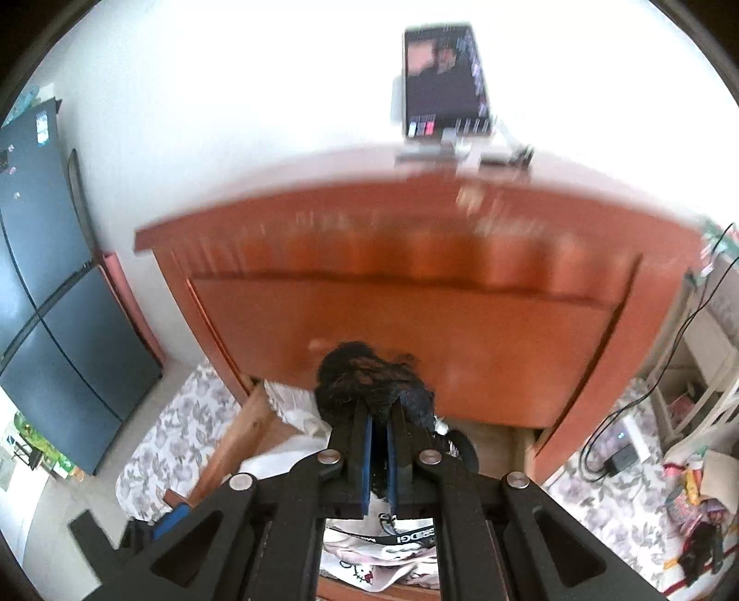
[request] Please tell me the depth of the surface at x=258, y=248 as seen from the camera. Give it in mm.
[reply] ~202 mm.
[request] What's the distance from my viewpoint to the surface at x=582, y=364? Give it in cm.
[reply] ~17.5 cm.
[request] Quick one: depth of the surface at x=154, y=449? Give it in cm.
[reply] ~53.7 cm.
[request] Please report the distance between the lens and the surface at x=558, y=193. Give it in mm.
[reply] ~98 mm.
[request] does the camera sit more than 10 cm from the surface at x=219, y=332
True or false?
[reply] True.
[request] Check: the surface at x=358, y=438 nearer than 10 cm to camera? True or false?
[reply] True.
